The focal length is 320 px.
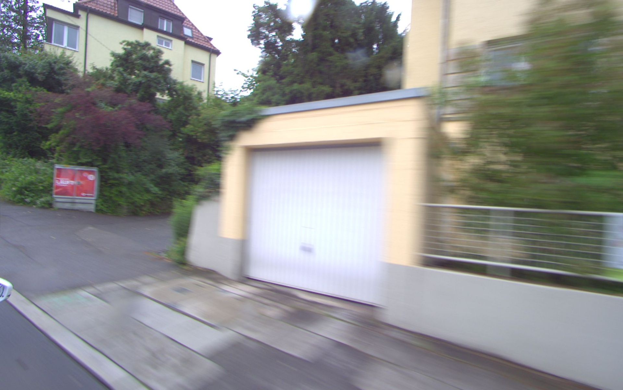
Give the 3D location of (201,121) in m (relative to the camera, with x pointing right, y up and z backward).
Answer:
(-5.34, 3.82, -15.38)

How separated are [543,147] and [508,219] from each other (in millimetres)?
779

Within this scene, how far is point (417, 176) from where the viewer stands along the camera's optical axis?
3.68m

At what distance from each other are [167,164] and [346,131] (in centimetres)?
1087

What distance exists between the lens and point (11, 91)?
12.4 metres

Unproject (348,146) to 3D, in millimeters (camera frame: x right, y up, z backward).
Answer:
(485, 741, -4308)

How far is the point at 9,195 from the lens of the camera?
9.97m

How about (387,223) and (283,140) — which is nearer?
(387,223)

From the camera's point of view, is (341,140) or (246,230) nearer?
(341,140)

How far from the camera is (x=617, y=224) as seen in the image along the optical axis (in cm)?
310

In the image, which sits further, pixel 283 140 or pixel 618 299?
pixel 283 140

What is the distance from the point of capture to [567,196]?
10.2ft

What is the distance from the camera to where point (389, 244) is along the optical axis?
382cm

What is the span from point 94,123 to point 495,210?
10548 millimetres

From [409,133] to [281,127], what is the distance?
6.09 ft

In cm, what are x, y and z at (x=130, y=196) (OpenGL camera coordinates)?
(-627, 25, -1102)

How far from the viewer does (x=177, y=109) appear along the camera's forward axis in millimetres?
16330

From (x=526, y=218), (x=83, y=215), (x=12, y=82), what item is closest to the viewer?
(x=526, y=218)

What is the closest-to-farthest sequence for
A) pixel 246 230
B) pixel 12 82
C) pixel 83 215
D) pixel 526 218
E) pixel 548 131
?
pixel 548 131 < pixel 526 218 < pixel 246 230 < pixel 83 215 < pixel 12 82

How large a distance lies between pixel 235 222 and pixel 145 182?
8.34 metres

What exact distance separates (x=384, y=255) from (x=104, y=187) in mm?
10298

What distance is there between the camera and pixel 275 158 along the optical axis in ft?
16.5

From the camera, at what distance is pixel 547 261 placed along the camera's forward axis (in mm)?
3469
